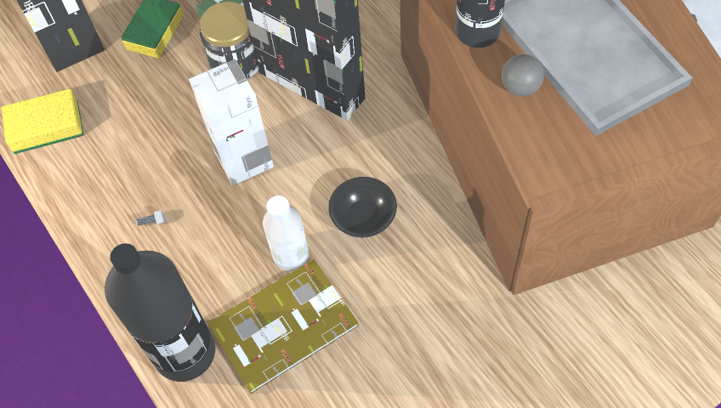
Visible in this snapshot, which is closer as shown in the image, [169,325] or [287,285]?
[169,325]

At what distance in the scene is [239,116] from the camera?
1297mm

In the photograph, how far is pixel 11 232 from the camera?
2.21m

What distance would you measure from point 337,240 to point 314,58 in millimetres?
270

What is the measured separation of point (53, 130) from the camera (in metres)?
1.46

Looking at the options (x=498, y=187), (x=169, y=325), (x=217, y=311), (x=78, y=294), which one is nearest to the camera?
(x=169, y=325)

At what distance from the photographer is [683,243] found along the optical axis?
134.9cm

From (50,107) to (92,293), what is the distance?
32.2 centimetres

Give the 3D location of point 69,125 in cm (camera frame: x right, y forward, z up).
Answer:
(-45.3, 145.9, 12.2)

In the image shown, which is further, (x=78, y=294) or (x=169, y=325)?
(x=78, y=294)

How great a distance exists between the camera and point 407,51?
147.6cm

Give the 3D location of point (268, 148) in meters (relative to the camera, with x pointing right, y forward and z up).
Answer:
(-0.137, 1.395, 0.083)

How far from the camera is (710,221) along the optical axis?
4.379 ft

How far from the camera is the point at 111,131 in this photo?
1491 mm

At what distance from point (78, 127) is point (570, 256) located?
0.78 m

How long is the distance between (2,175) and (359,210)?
124.5cm

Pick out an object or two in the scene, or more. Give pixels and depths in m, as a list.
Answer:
- sponge (42, 121): 1.465 m

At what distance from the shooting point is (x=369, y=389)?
126.9 centimetres
